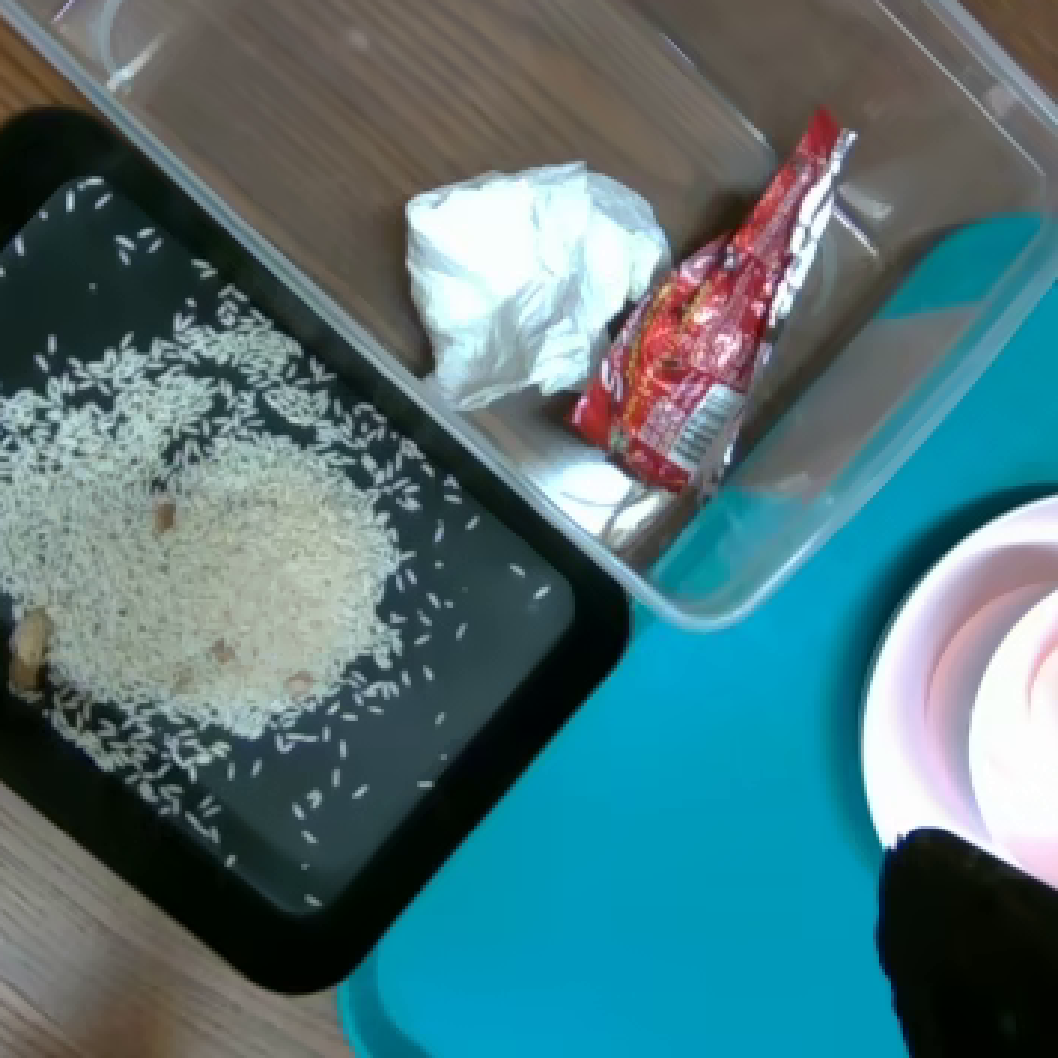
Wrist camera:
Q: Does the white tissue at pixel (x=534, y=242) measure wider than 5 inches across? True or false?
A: false
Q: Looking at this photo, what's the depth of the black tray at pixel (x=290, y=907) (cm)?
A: roughly 36.6 centimetres
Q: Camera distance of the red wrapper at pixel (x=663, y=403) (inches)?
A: roughly 12.9 inches
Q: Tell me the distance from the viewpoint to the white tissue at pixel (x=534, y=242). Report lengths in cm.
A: roughly 31.0 centimetres
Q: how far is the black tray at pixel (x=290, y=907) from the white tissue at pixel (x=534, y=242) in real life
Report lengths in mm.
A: roughly 257 millimetres
